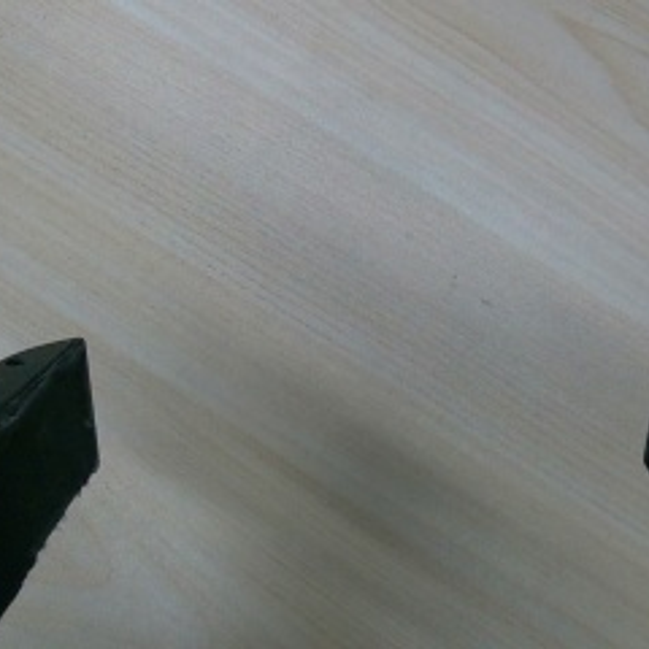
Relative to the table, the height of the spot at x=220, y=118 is zero centimetres.
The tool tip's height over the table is four centimetres.
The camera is fifteen centimetres above the table.
